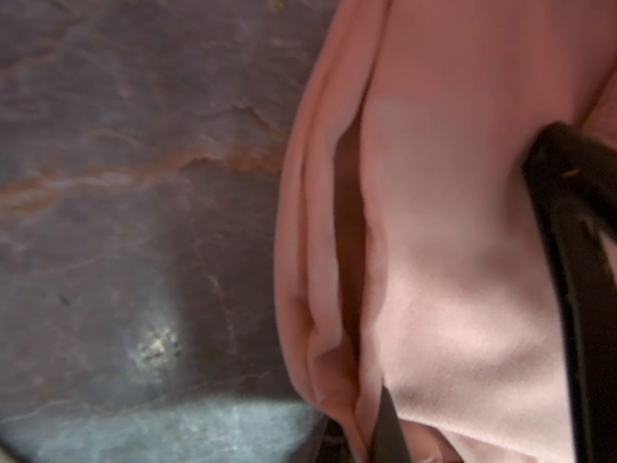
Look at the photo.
measured depth of the spot at column 49, row 340	80 mm.
measured depth of the spot at column 120, row 146	68 mm.
the spot at column 286, row 60 distance to camera	65 mm.
range to the spot at column 214, row 353	87 mm.
distance from camera to the spot at column 133, row 419	91 mm.
closer: the spot at column 116, row 238 or the spot at column 294, row 448	The spot at column 116, row 238.
